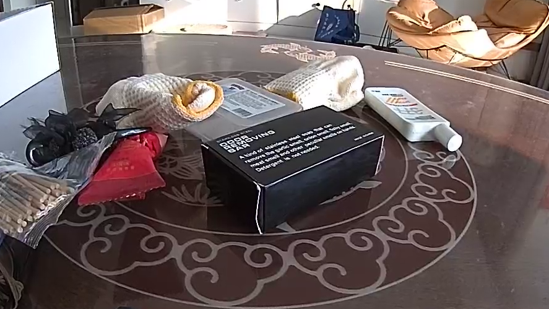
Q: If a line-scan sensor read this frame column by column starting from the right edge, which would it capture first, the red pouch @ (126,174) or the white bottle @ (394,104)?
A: The white bottle.
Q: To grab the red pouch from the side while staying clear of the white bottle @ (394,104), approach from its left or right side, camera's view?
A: Left.
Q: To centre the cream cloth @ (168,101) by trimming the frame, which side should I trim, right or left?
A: Right.
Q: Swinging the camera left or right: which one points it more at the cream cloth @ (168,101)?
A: Left.
